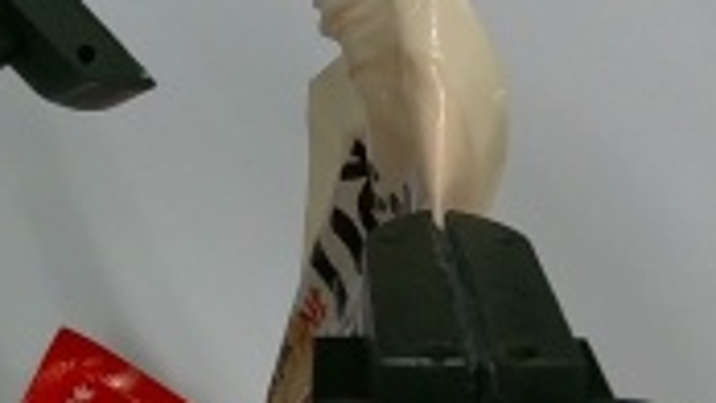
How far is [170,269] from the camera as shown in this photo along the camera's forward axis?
0.321 m

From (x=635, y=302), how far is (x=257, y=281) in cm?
14.3

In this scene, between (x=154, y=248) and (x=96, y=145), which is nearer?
(x=154, y=248)

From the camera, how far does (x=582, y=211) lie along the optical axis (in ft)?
1.189

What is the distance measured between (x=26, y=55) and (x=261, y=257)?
0.623 feet

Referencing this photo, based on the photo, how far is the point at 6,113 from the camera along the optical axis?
355 millimetres

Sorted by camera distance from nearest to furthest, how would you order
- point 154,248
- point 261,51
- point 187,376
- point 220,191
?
point 187,376 → point 154,248 → point 220,191 → point 261,51

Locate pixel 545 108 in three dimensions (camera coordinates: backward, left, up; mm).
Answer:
(-397, -83, 41)

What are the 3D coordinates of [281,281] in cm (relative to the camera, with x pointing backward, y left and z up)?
(-32.3, 2.7, -2.9)

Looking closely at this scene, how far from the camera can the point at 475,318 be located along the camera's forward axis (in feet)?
0.279

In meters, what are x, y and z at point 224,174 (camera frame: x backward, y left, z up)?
(-0.351, 0.052, 0.010)

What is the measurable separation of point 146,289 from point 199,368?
3.6 centimetres

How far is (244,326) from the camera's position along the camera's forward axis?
0.309m

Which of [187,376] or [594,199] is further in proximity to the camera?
[594,199]

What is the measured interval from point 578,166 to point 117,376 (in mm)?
210

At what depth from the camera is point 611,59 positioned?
1.391 feet

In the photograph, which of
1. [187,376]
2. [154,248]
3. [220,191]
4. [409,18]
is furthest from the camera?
[220,191]

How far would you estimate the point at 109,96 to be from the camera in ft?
0.501

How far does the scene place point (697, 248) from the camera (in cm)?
35.8

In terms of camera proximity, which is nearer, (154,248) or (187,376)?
(187,376)

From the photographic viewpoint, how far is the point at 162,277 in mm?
318

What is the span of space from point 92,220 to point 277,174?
73 mm

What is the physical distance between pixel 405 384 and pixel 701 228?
0.319 metres
